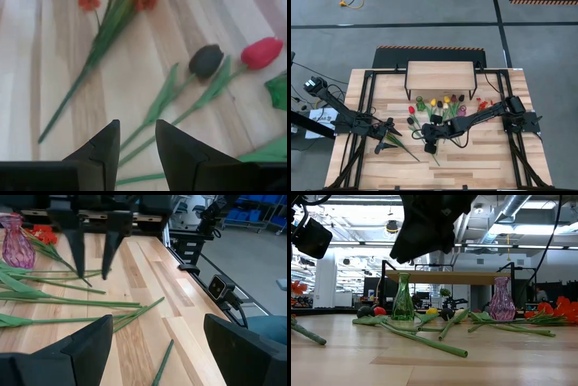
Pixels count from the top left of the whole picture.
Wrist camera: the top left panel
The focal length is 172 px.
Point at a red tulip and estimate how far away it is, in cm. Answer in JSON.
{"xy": [262, 52], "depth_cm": 21.2}
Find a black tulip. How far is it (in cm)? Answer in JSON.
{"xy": [206, 60], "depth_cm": 21.5}
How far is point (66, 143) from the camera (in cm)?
21.6
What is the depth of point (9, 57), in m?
0.274
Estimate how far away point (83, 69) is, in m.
0.248
